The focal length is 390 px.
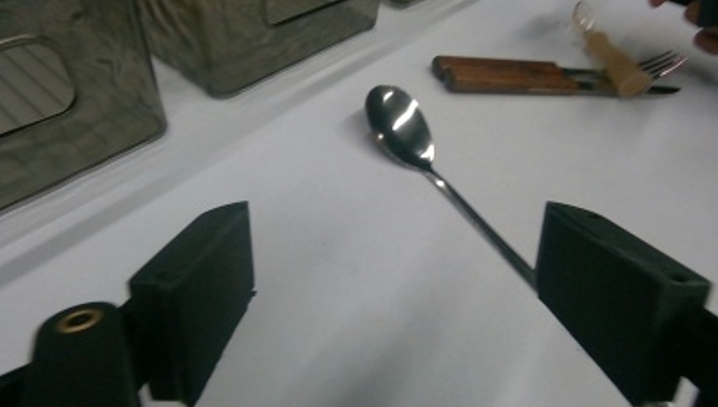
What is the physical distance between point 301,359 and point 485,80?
203 mm

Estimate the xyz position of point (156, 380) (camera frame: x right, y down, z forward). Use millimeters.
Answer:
(-34, 30, 66)

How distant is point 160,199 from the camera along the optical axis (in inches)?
6.67

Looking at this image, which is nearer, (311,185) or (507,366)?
(507,366)

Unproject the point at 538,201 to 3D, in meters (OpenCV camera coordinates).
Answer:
(0.093, -0.001, 0.204)

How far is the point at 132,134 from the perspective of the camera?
0.589 feet

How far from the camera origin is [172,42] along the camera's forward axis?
0.693ft

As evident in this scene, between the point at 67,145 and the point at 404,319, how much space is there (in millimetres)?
151

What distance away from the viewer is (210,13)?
0.597 ft

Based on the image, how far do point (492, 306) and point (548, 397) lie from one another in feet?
0.12

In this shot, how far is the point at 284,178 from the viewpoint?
0.617 feet

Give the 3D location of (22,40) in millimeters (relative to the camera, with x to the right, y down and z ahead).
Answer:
(-109, -53, 126)

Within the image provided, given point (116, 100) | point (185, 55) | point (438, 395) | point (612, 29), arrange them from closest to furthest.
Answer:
point (438, 395), point (116, 100), point (185, 55), point (612, 29)

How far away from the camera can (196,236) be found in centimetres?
7.8

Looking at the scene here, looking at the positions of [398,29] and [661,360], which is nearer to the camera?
[661,360]

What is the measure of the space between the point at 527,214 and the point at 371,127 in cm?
9.0

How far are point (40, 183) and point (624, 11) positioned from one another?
19.92 inches

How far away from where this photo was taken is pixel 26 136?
5.65 inches

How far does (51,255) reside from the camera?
0.15m

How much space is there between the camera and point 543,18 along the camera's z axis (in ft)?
1.17

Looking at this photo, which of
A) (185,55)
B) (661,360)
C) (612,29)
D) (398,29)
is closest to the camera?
(661,360)

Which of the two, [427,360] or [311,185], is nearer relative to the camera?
[427,360]

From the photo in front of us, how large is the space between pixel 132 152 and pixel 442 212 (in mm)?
149
